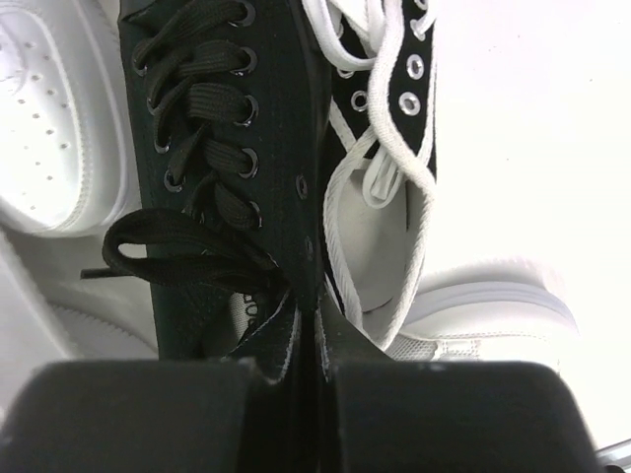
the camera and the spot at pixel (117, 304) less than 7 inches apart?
No.

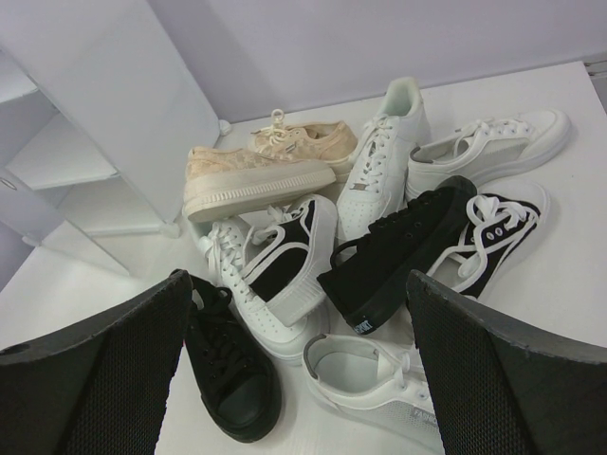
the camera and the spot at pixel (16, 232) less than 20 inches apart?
No.

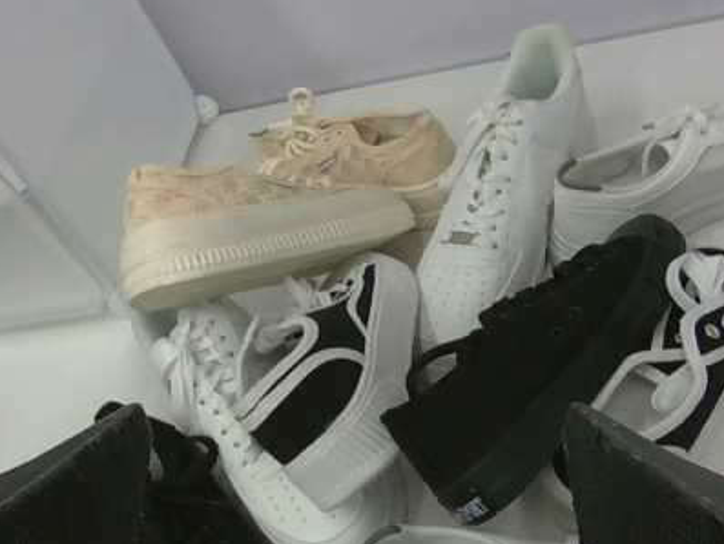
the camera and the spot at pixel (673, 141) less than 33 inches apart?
Yes.

